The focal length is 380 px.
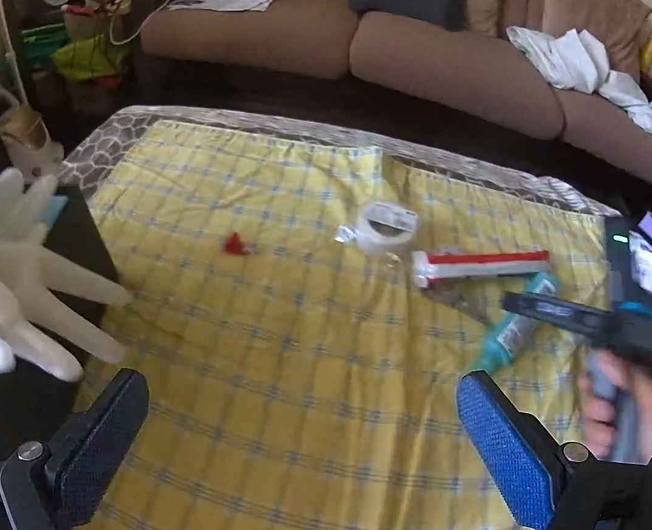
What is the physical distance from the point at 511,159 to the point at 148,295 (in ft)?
3.40

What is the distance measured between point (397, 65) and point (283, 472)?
0.94 metres

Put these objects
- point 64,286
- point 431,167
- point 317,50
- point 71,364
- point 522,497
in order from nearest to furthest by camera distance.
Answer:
point 522,497 < point 71,364 < point 64,286 < point 431,167 < point 317,50

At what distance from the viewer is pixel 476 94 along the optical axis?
87.3cm

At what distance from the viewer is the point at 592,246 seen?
45.0 cm

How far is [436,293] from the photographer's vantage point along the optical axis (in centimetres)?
36.7

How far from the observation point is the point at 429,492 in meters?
0.25

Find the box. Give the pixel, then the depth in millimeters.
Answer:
(480, 267), 367 millimeters

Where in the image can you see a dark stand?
[67, 296]

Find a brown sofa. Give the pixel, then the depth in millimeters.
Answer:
[373,27], 911 millimeters

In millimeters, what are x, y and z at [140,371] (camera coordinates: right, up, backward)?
(-152, -88, -275)

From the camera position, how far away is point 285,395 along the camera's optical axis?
0.28m

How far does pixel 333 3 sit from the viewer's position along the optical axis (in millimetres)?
1045

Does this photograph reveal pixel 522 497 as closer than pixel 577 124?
Yes

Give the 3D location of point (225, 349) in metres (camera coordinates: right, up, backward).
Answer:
(-0.083, -0.071, -0.300)

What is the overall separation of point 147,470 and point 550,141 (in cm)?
116.9

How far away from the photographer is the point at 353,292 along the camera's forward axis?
1.158 ft

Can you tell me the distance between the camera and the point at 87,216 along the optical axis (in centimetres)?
25.3

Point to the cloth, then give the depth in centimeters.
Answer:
(287, 406), 27.8 centimeters

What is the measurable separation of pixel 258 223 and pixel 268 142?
0.15m

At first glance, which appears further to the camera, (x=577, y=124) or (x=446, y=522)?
(x=577, y=124)
